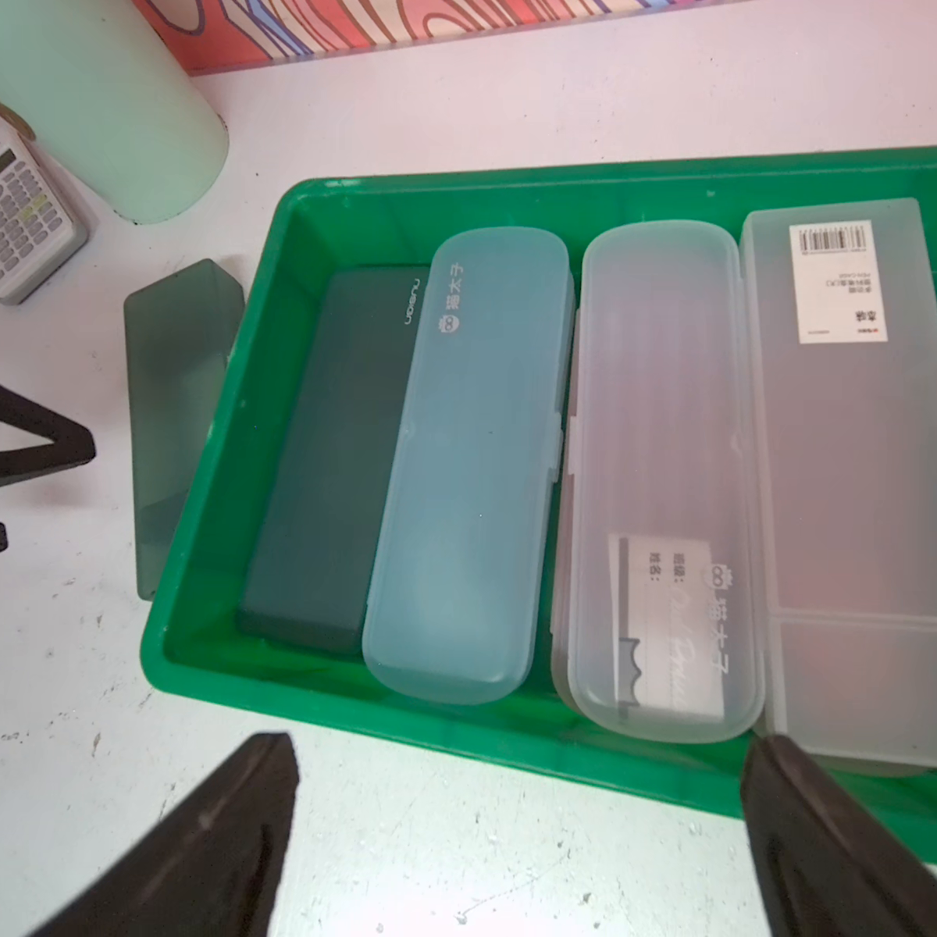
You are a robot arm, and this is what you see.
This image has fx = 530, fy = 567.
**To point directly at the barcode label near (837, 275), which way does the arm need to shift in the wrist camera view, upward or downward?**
Up.

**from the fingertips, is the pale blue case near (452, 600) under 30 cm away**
Yes.

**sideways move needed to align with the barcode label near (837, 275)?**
13.2 cm right.

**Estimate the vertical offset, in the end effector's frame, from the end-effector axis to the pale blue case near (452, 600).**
6.2 cm down.

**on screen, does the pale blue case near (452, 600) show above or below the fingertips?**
Above.

